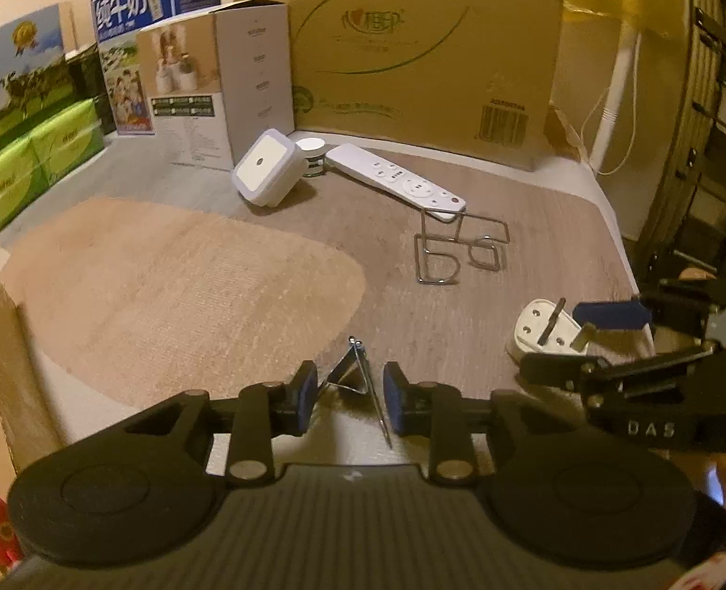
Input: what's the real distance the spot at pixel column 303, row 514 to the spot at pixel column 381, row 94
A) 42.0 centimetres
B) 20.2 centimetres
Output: A
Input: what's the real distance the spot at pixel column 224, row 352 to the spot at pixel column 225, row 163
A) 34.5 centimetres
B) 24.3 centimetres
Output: B
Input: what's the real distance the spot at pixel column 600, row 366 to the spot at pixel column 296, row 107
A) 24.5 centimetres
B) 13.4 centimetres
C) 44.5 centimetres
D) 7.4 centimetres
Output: C
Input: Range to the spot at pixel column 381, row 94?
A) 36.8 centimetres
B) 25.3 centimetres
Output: A
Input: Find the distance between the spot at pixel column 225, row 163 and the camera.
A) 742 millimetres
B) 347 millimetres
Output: B
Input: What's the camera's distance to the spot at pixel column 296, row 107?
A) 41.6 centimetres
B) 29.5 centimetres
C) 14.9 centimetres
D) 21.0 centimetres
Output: A
